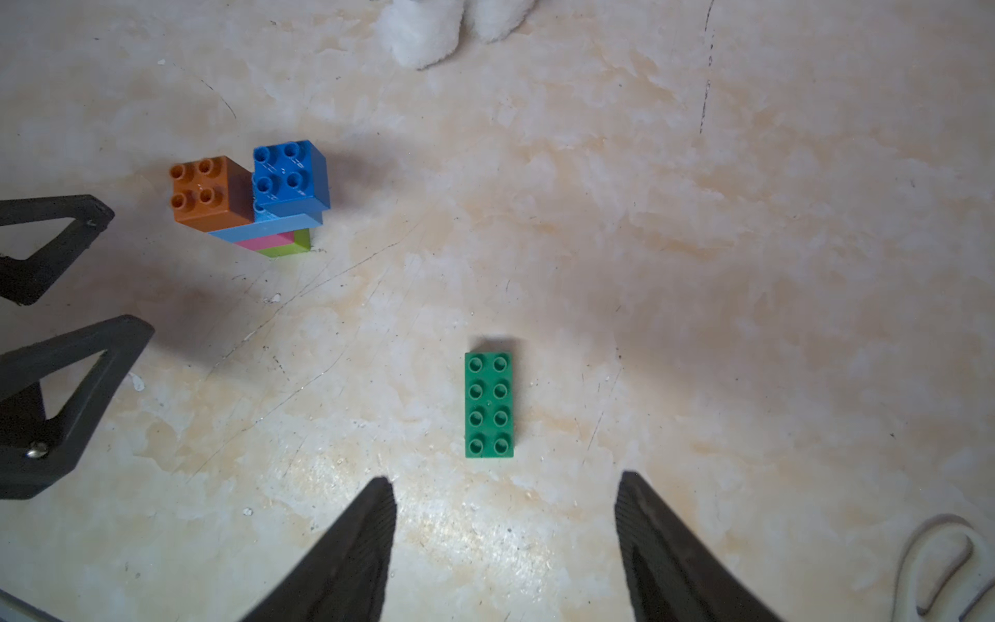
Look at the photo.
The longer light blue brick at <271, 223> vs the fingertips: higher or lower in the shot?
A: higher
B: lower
A
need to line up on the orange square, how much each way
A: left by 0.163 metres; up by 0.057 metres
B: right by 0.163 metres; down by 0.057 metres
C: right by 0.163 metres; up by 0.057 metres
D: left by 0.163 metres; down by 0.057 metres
A
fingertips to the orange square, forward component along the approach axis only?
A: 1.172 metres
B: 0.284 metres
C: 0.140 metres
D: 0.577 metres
C
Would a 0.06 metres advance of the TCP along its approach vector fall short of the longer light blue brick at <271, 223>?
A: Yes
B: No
A
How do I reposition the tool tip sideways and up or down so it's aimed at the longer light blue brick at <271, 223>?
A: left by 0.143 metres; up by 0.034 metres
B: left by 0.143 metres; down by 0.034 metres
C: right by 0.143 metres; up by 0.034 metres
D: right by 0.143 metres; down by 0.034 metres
A
